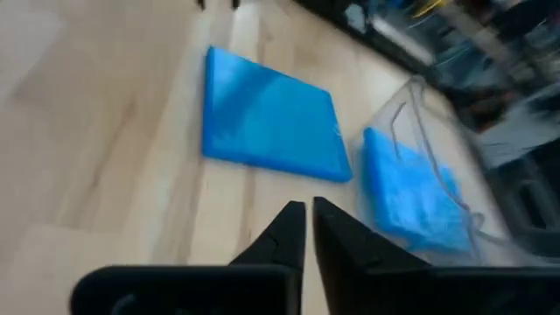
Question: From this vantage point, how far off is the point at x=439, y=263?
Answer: ~36.6cm

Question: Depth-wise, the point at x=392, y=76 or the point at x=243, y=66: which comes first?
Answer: the point at x=243, y=66

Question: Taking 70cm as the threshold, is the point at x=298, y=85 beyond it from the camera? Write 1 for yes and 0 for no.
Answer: 0

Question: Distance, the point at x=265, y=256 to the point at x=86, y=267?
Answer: ~15.5cm

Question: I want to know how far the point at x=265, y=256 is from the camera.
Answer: ~6.1cm

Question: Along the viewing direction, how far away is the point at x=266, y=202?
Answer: ~26.2cm

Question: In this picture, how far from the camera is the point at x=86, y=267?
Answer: ~16.3cm

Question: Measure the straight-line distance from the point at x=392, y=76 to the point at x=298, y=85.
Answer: ~34.4cm

